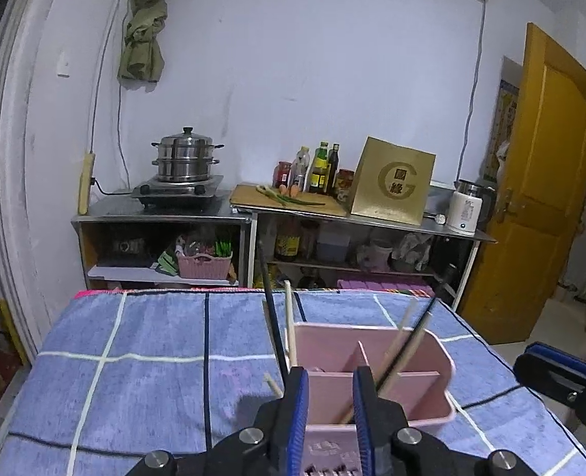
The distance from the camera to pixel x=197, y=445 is 0.263 m.
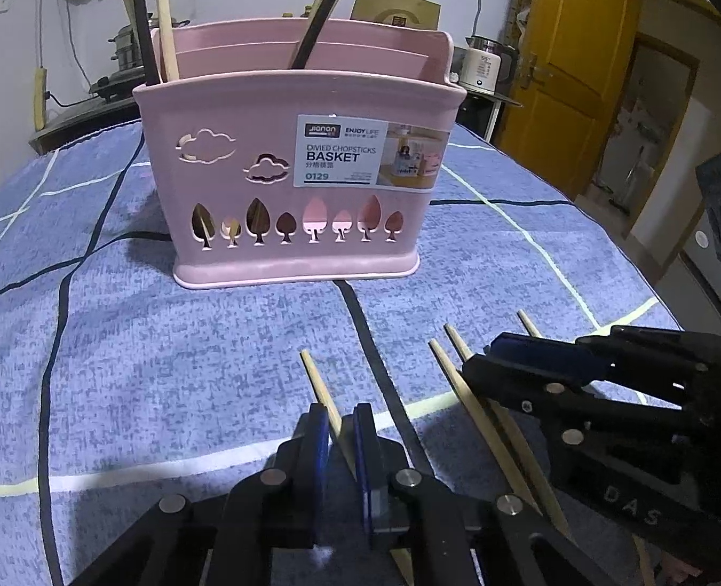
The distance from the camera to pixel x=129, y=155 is 0.287 m.
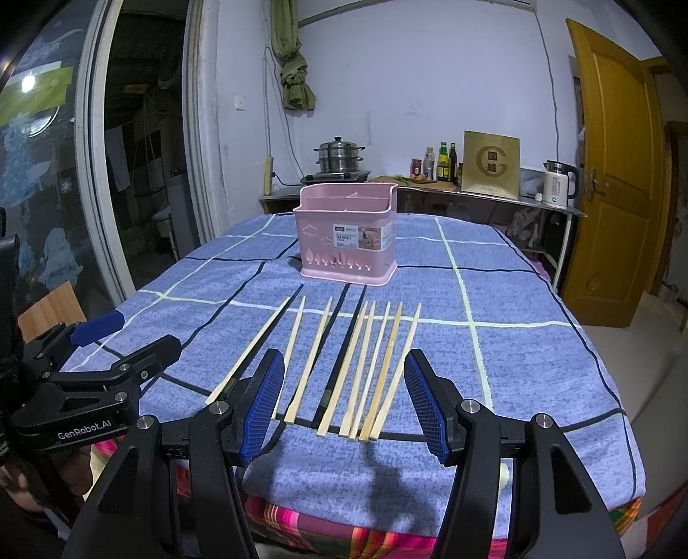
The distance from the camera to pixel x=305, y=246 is 0.411 m.
